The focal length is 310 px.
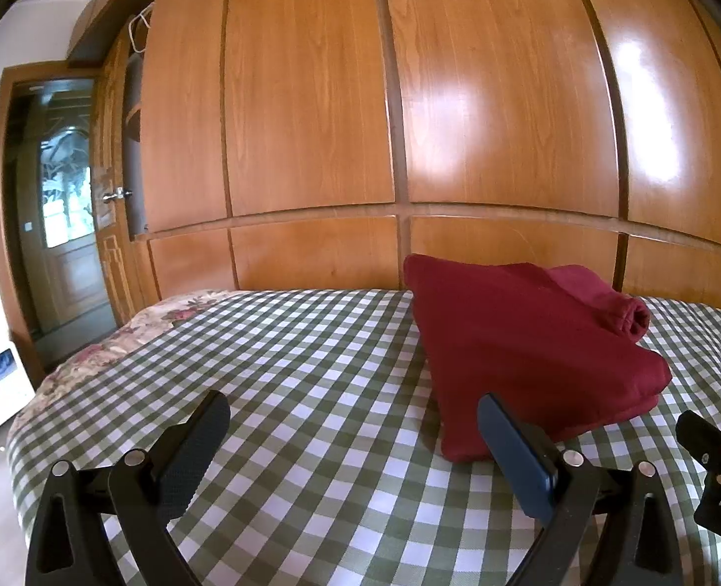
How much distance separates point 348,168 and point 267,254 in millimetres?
238

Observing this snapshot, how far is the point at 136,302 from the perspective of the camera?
3.513 feet

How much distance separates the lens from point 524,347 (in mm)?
202

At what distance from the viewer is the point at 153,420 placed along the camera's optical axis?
19.8 cm

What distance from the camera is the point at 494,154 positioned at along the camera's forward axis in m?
0.408

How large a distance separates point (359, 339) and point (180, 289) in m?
0.621

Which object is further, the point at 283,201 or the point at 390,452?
the point at 283,201

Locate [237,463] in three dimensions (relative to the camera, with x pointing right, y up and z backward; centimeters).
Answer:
(-7.9, -10.9, -16.3)

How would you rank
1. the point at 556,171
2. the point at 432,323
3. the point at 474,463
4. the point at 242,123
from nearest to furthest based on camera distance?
the point at 474,463
the point at 432,323
the point at 556,171
the point at 242,123

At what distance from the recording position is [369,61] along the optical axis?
16.14 inches

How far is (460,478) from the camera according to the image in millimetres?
144

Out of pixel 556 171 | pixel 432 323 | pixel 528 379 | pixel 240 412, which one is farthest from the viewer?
pixel 556 171

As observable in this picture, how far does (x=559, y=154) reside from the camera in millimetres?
368

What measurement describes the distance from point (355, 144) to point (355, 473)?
472mm

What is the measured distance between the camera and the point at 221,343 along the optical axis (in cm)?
33.4

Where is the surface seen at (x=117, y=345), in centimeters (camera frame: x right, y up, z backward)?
(-34.7, -6.8, -32.9)

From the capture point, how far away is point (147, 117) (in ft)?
1.899

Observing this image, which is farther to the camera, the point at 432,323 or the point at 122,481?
the point at 432,323

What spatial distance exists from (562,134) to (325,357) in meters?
0.476

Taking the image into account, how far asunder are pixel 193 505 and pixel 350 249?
46.0 centimetres

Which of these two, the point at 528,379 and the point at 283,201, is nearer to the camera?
the point at 528,379

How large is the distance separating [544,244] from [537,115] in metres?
0.210

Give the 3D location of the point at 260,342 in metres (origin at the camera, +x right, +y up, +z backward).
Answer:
(-0.115, -0.055, -0.334)
